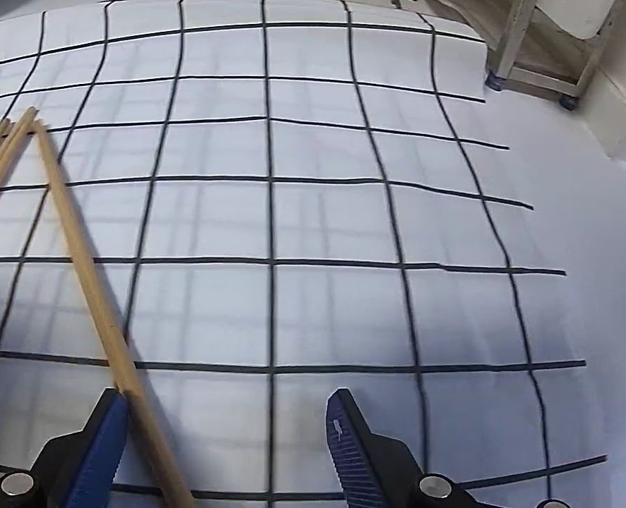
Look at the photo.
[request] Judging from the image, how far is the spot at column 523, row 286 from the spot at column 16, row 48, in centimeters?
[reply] ~31.2 cm
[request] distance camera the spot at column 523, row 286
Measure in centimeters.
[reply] ~16.0 cm
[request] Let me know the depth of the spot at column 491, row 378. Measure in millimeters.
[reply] ~136 mm
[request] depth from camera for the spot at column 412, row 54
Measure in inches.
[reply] ~8.8 in
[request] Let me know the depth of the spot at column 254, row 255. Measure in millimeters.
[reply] ~150 mm
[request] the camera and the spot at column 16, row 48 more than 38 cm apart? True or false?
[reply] false
